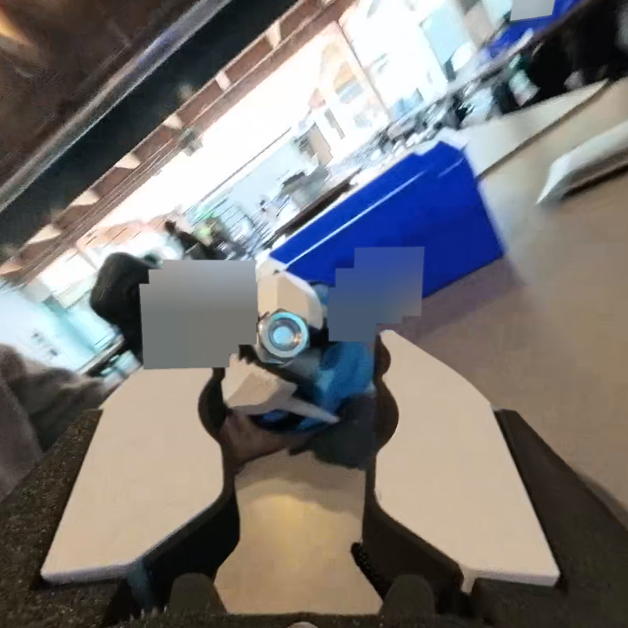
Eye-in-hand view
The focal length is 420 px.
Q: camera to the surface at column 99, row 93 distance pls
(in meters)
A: 4.505 meters
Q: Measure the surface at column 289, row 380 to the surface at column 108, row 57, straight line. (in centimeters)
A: 548.6 centimeters
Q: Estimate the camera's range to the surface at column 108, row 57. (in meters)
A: 4.539 meters
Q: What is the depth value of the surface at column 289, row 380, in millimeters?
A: 160 millimeters
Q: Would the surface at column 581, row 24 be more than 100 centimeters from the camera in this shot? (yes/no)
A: yes
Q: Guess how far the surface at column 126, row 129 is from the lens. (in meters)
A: 5.058 meters
